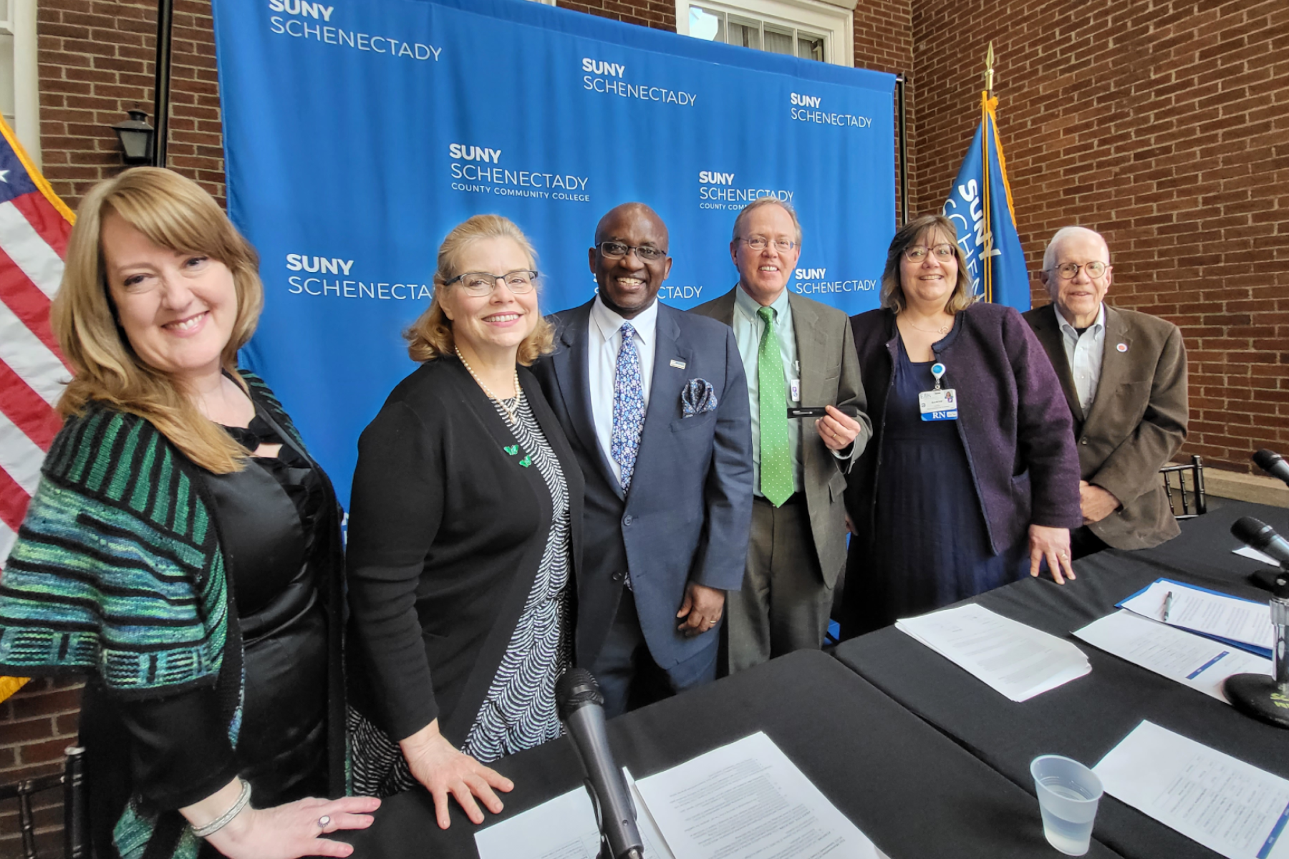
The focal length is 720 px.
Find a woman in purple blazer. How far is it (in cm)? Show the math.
Location: (954, 443)
Opposite edges: (947, 219), (954, 602)
Span in pixels = sqrt((954 - 947)^2 + (602 - 219)^2) = 383 px
Physical span ≈ 80.0 cm
Distance = focal length * physical span / span in pixels = 720 * 80.0 / 383 = 150.4 cm
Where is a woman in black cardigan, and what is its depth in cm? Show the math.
Location: (462, 540)
Opposite edges: (441, 823), (493, 215)
Span in pixels = sqrt((493 - 441)^2 + (823 - 215)^2) = 610 px
Physical span ≈ 81.6 cm
Distance = focal length * physical span / span in pixels = 720 * 81.6 / 610 = 96.3 cm
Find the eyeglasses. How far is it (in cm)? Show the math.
Location: (491, 281)
Opposite edges: (444, 283), (536, 280)
Span in pixels = sqrt((536 - 444)^2 + (283 - 280)^2) = 92 px
Physical span ≈ 13.4 cm
Distance = focal length * physical span / span in pixels = 720 * 13.4 / 92 = 104.9 cm
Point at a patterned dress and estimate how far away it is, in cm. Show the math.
Location: (523, 652)
Opposite edges: (412, 787), (562, 470)
Span in pixels = sqrt((562 - 412)^2 + (787 - 470)^2) = 351 px
Physical span ≈ 49.9 cm
Distance = focal length * physical span / span in pixels = 720 * 49.9 / 351 = 102.4 cm
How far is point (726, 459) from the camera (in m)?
1.350
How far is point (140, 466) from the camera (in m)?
0.747
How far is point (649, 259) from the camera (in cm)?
128.6
